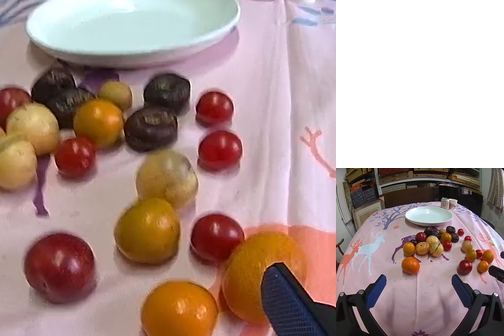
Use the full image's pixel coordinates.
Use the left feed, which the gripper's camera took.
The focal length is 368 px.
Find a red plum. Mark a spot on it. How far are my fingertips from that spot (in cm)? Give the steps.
Where the fingertips would meet: at (118, 266), depth ≈ 12.9 cm
Red plum: at (59, 266), depth ≈ 17.9 cm
Forward = object depth − fingertip depth = 17.9 − 12.9 = 5.0 cm
Right of the fingertips ≈ -2.9 cm
Down from the fingertips ≈ 1.5 cm
Distance = √(forward² + right² + down²) = √(5.0² + (-2.9)² + 1.5²) = 6.0 cm
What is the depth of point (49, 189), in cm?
26.4
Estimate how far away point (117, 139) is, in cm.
29.2
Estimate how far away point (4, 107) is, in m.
0.30
